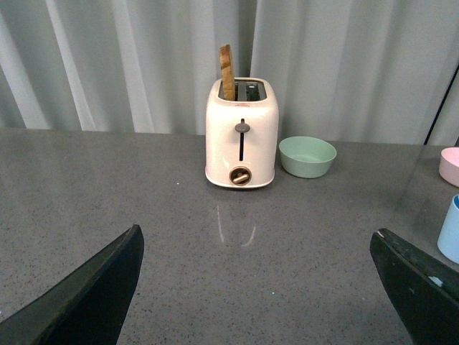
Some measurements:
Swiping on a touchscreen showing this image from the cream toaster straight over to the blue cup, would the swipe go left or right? Right.
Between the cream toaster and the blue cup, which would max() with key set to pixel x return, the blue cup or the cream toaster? The blue cup.
